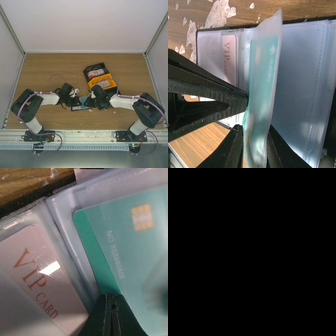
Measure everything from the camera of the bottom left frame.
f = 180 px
### Across and up/down, how far is the white VIP card at (x=29, y=280) from where the TCP is pointing (centimeters)? A rough figure will do. Digits only. Use signs: + is left and up.
3, 3

### Do we move right or left to line up with the teal card at (x=157, y=262)?
right

